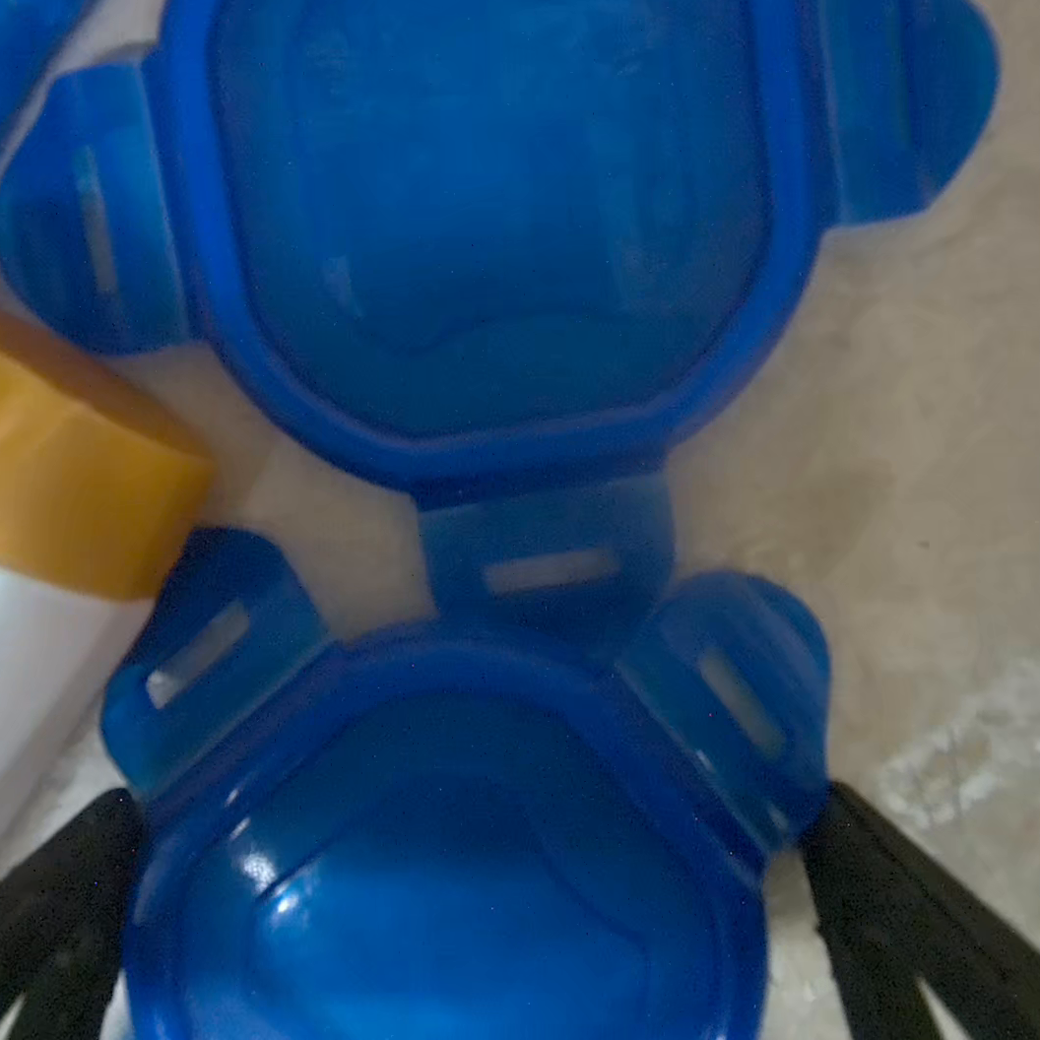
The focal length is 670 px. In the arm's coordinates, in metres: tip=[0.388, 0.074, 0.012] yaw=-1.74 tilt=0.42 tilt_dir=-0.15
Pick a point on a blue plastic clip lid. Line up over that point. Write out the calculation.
Blue plastic clip lid: pixel (449, 934)
Where the gripper would land: (470, 826)
Gap right in the image ≈ -0.002 m
Gap up in the image ≈ -0.002 m
Image right, in the arm's axes = (cos(yaw), sin(yaw)) = (cos(-1.74), sin(-1.74)) = (-0.168, -0.986)
Image up, in the arm's axes = (-sin(yaw), cos(yaw)) = (0.986, -0.168)
Move = gap right · image right + gap up · image up = -0.002 · (-0.168, -0.986) + (-0.002) · (0.986, -0.168) = (-0.002, 0.002) m
Goal = tip + move = (0.388, 0.074) + (-0.002, 0.002) = (0.386, 0.076) m
Distance to move = √((-0.002)² + 0.002²) = 0.003 m
Lined up before moving (within 0.02 m)? 0.003 < 0.02, so yes
